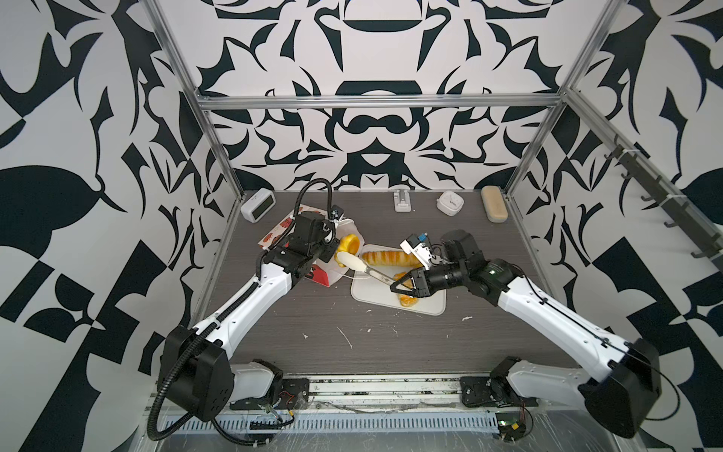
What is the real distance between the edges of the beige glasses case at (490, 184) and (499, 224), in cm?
18.3
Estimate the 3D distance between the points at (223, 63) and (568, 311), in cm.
106.4
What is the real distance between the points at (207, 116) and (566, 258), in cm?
130.3
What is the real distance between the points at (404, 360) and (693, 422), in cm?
59.9
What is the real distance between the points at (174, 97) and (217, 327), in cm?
79.9
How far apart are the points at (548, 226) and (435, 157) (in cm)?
48.5
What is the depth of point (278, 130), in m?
1.050
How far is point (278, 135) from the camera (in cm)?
107.0
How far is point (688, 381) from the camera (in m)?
0.588
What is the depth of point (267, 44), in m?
0.828
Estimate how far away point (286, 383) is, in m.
0.760
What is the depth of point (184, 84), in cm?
88.8
